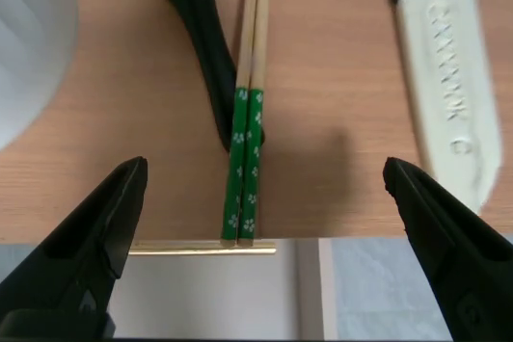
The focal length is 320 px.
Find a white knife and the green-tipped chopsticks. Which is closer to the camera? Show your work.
White knife: pixel (447, 96), depth ≈ 18.8 cm
Green-tipped chopsticks: pixel (248, 144), depth ≈ 15.7 cm
Depths: 15.7 < 18.8
Answer: green-tipped chopsticks
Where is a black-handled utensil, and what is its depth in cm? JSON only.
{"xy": [212, 78], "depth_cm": 16.8}
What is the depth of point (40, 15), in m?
0.141
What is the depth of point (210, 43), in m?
0.168
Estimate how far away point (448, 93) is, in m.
0.188
